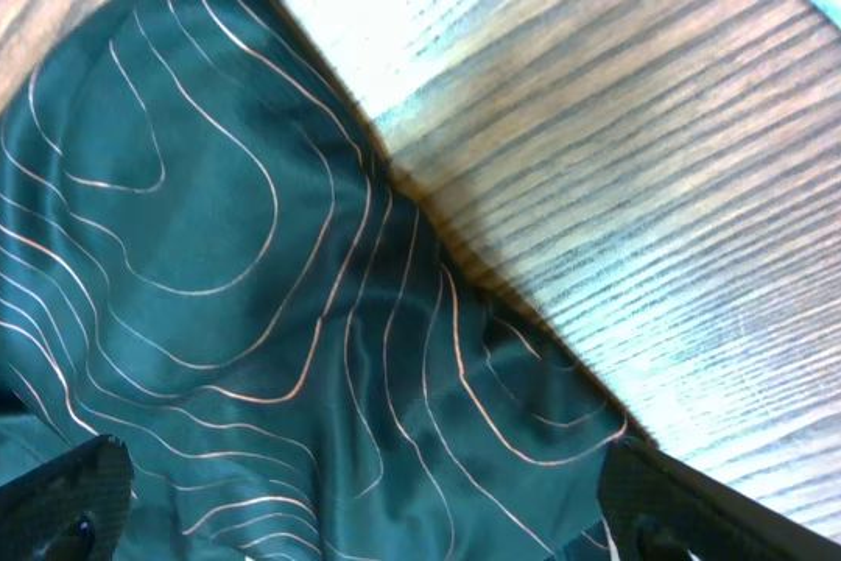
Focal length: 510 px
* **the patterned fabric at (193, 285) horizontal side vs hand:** left
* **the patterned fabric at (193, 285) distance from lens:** 16.0cm
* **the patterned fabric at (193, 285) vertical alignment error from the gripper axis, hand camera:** up by 0.2cm
